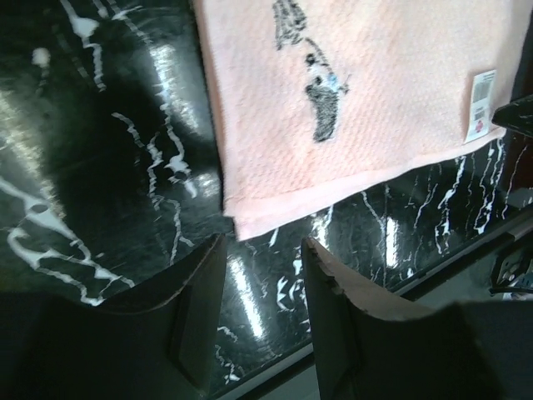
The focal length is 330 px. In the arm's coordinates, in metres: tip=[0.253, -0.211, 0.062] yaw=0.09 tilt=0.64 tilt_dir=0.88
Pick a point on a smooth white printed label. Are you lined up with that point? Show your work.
Smooth white printed label: at (484, 81)
Spot straight below the gripper: (224, 203)
Offset right in the picture: about 0.206 m
Offset up in the picture: about 0.065 m
Picture right, in the arm's axes = (cos(yaw), sin(yaw)) = (cos(0.09), sin(0.09)) = (0.996, 0.090)
Picture up, in the arm's axes = (-sin(yaw), cos(yaw)) = (-0.090, 0.996)
Move = offset right * picture right + offset up * picture up = 0.206 * (0.996, 0.090) + 0.065 * (-0.090, 0.996) = (0.199, 0.083) m
New position = tip + move = (0.253, -0.211) + (0.199, 0.083) = (0.452, -0.128) m
Length of the move = sqrt(0.199^2 + 0.083^2) = 0.216 m
Lined up (within 0.02 m)? 0.216 >= 0.02, so no
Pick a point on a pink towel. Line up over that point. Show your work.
Pink towel: at (337, 95)
Spot straight below the gripper: (224, 203)
Offset right in the picture: about 0.071 m
Offset up in the picture: about 0.058 m
Picture right, in the arm's axes = (cos(yaw), sin(yaw)) = (cos(0.09), sin(0.09)) = (0.996, 0.090)
Picture up, in the arm's axes = (-sin(yaw), cos(yaw)) = (-0.090, 0.996)
Move = offset right * picture right + offset up * picture up = 0.071 * (0.996, 0.090) + 0.058 * (-0.090, 0.996) = (0.065, 0.064) m
New position = tip + move = (0.253, -0.211) + (0.065, 0.064) = (0.318, -0.147) m
Length of the move = sqrt(0.065^2 + 0.064^2) = 0.091 m
Already lined up (within 0.02 m)? 0.091 >= 0.02, so no
